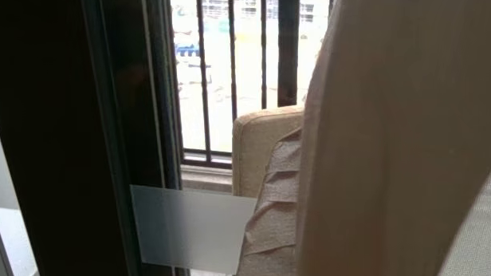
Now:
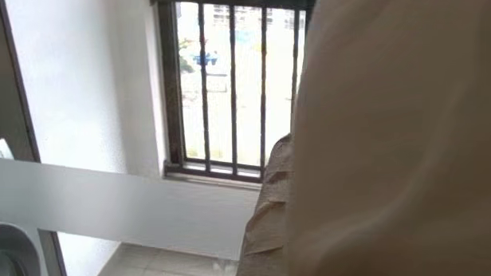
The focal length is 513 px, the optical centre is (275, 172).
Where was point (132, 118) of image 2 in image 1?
hidden
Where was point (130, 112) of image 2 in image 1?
hidden
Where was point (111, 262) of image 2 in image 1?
hidden
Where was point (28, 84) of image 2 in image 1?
out of view
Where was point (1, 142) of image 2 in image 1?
out of view
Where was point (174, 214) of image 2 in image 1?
out of view
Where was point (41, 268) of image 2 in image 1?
out of view
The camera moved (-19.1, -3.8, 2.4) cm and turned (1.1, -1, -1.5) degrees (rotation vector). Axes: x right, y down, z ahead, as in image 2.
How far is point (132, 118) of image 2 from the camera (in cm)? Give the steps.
Same point in image 1: hidden, so can't triangulate
Depth by eye: about 206.5 cm
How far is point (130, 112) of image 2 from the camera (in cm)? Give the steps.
Same point in image 1: hidden, so can't triangulate
Depth by eye: about 205.4 cm
